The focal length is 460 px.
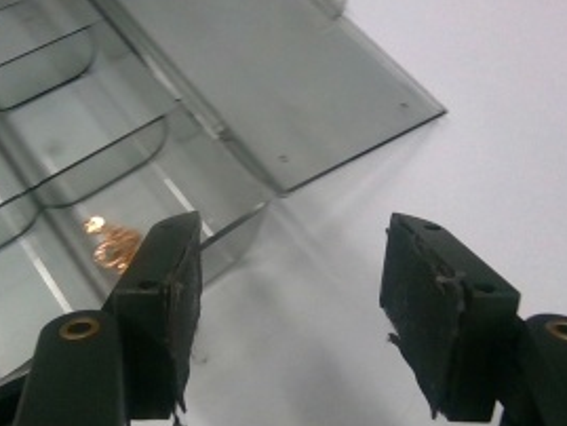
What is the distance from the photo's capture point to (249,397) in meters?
0.17

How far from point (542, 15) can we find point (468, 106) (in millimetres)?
97

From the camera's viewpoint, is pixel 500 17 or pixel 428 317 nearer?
pixel 428 317

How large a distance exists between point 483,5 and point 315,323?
0.738ft

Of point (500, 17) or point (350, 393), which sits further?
point (500, 17)

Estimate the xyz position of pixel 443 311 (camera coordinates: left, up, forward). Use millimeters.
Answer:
(-27, -17, 79)

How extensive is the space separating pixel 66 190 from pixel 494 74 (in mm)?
229

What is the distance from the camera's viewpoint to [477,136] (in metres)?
0.24

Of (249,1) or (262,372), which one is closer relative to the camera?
(262,372)

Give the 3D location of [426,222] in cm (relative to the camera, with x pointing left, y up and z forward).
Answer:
(-3.0, -0.2, 9.9)

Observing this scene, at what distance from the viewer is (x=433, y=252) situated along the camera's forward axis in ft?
0.28

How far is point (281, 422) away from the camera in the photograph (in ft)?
0.54

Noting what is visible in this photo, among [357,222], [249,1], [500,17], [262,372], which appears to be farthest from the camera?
[500,17]

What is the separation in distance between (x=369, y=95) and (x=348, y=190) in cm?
5.9

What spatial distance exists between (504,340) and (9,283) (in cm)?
16.7

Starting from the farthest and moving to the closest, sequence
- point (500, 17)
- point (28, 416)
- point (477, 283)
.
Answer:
point (500, 17) → point (477, 283) → point (28, 416)

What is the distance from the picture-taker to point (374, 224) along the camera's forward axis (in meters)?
0.21

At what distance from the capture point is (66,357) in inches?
2.39

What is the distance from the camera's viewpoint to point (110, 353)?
0.06 meters

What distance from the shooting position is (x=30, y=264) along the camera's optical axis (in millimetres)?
170

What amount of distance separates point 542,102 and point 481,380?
22.7cm

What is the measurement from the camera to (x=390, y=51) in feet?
0.84

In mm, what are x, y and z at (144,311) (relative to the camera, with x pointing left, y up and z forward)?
(22, -16, 71)
